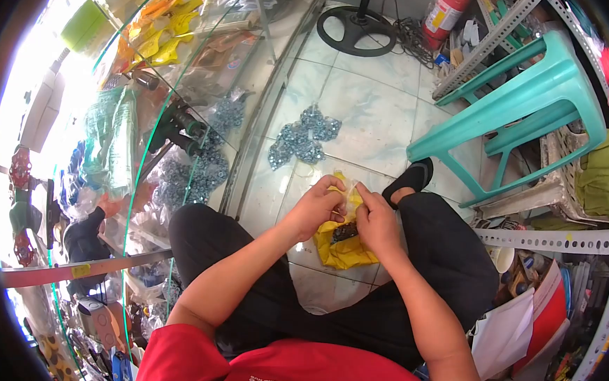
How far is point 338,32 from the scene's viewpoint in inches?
33.29

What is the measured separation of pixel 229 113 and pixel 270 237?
17.40 inches

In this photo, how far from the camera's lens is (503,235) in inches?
12.08

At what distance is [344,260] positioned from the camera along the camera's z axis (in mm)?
627

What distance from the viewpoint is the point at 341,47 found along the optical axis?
825mm

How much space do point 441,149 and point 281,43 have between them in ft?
2.274

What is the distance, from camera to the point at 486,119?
1.248 ft

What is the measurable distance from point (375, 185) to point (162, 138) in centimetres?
68.6

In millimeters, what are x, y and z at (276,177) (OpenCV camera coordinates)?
(-100, -46, 769)

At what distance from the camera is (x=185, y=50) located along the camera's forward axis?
0.940 feet

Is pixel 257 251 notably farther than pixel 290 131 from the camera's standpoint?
No

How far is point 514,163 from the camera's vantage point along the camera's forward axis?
28.41 inches

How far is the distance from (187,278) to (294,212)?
0.263 meters

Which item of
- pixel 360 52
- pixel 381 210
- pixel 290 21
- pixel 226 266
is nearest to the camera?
pixel 226 266

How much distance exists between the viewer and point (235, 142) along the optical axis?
62.3 cm

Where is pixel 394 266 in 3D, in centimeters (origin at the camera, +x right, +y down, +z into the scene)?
(15.2, 13.1, 32.9)

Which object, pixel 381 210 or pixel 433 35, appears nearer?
pixel 381 210

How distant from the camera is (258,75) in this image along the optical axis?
66.2cm

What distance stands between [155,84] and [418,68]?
41.81 inches

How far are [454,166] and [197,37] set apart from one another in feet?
3.011

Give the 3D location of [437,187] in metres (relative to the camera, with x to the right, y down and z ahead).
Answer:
(0.530, -0.012, 0.738)

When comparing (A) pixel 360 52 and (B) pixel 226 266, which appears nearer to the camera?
(B) pixel 226 266

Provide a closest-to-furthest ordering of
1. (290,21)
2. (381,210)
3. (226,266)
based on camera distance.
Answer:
1. (226,266)
2. (381,210)
3. (290,21)
